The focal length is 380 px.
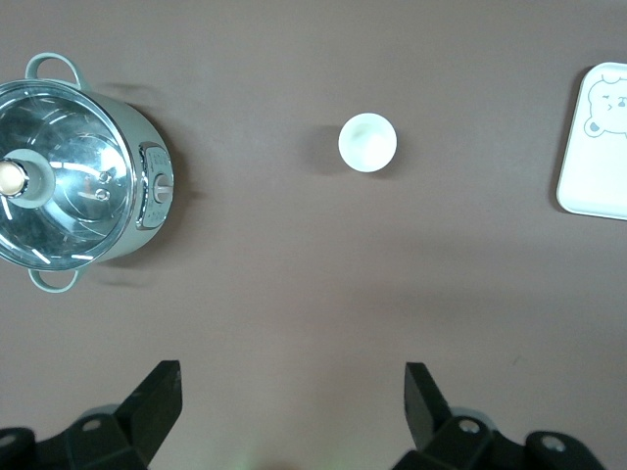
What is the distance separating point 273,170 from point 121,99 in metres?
0.265

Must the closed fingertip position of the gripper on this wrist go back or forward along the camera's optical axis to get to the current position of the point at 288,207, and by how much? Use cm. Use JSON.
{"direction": "forward", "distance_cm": 44.4}

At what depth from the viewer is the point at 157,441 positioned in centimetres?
12.7

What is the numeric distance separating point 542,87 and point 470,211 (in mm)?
210

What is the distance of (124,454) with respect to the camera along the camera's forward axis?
86 mm

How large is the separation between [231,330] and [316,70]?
1.445 ft

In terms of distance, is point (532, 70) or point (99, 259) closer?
point (99, 259)

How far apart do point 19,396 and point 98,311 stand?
0.224m

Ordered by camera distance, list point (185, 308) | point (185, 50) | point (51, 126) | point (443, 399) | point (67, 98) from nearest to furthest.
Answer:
point (443, 399) < point (67, 98) < point (51, 126) < point (185, 50) < point (185, 308)

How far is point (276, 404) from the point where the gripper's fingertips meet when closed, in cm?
54.7

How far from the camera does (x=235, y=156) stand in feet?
1.969

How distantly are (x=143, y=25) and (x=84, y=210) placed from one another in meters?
0.296

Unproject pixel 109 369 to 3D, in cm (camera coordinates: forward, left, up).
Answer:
(66.1, 36.4, -22.9)

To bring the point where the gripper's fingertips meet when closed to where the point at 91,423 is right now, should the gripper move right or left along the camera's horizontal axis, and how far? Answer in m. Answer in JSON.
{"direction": "left", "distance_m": 0.052}

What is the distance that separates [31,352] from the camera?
66.2 centimetres

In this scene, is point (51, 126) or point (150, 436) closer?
point (150, 436)

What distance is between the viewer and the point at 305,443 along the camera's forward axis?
66.7 cm

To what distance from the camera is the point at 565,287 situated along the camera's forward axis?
0.608 meters

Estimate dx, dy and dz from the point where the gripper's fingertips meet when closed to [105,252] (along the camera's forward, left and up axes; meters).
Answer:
(0.330, 0.267, 0.045)

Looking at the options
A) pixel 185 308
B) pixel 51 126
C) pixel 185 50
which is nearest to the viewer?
pixel 51 126

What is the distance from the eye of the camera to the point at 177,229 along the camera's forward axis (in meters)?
0.621

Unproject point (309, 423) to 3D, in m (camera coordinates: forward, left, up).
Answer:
(0.661, 0.013, -0.322)

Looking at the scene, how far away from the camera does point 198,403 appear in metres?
0.664

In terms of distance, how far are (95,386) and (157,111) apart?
48.9cm

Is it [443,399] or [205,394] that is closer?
[443,399]

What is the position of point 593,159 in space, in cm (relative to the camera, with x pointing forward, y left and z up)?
(57.1, -41.9, 12.2)

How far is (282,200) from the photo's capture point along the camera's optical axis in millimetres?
607
